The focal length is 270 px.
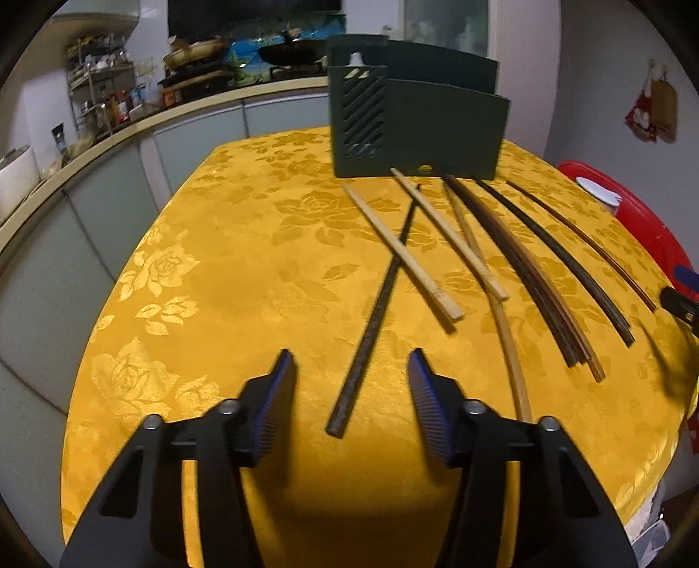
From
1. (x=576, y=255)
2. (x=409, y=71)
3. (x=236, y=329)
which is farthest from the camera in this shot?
(x=409, y=71)

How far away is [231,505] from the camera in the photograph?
40mm

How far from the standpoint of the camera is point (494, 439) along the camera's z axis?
5.9cm

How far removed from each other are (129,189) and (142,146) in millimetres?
195

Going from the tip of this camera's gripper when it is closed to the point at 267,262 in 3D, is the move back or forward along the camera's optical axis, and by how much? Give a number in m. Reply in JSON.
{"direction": "forward", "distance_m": 0.053}

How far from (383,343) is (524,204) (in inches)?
9.95

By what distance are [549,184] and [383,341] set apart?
1.300 feet

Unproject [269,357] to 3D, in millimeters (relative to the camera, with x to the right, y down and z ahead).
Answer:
(-41, 35, 132)

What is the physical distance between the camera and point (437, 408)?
3.11 inches

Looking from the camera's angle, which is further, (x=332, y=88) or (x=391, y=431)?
(x=332, y=88)

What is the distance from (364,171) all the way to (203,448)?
0.954 ft

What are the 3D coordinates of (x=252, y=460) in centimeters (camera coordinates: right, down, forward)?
(-2.7, 4.8, 6.1)

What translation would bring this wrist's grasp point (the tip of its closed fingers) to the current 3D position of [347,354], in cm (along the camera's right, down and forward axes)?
(0.0, -0.2, 0.2)

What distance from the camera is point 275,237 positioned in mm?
205

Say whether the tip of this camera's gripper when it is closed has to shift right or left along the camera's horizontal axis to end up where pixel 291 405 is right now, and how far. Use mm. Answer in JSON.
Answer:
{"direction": "left", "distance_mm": 26}

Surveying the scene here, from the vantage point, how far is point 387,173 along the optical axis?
0.285 meters

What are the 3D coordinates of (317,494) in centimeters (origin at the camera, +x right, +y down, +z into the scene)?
(-1.3, 8.3, 8.6)

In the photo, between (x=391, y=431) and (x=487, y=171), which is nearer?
(x=391, y=431)

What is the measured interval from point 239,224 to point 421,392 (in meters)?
0.202

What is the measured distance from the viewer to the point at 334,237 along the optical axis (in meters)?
0.202

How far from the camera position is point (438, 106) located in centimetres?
22.4

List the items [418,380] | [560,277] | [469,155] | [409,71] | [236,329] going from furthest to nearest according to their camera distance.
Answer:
[469,155] > [409,71] > [560,277] > [236,329] > [418,380]

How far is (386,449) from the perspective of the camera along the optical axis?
0.326 feet

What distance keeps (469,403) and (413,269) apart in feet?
0.323

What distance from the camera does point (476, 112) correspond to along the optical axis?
22.8 centimetres

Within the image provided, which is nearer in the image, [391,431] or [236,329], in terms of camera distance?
[391,431]

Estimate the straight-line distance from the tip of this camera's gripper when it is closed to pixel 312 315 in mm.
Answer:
36
